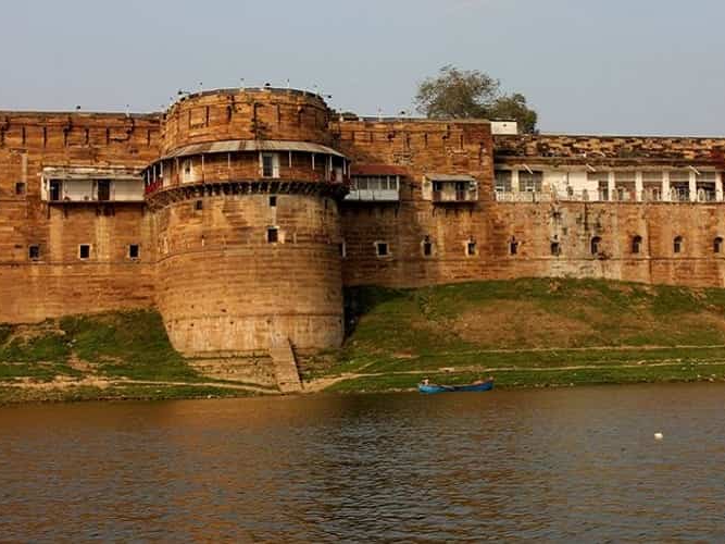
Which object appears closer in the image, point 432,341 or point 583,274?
point 432,341

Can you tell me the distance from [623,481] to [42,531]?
44.3ft

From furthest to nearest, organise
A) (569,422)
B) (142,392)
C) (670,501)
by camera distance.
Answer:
1. (142,392)
2. (569,422)
3. (670,501)

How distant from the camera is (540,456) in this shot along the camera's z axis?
113 feet

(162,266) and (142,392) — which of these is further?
(162,266)

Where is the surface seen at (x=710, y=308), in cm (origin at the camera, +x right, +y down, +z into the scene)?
(2027, 212, 7217)

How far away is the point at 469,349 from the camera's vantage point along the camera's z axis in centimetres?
6357

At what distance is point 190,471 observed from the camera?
34.0m

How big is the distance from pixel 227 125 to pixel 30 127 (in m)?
12.8

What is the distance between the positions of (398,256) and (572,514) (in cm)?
4811

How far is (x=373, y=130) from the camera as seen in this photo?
248 feet

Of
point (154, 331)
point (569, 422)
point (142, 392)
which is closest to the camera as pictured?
point (569, 422)

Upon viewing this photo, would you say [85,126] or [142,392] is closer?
[142,392]

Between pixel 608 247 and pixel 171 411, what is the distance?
35695 millimetres

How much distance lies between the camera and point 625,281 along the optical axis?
76.3m

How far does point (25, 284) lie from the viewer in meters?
70.1

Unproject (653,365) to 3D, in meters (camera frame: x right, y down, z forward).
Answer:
(14.04, 4.48, 59.74)

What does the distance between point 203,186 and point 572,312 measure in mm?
21298

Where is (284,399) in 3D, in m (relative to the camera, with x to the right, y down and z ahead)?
(-3.44, 5.62, 54.99)

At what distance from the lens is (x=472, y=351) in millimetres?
62999

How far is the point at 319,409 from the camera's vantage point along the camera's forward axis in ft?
162

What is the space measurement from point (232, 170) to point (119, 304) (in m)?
11.5

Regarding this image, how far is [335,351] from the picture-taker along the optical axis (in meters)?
64.4
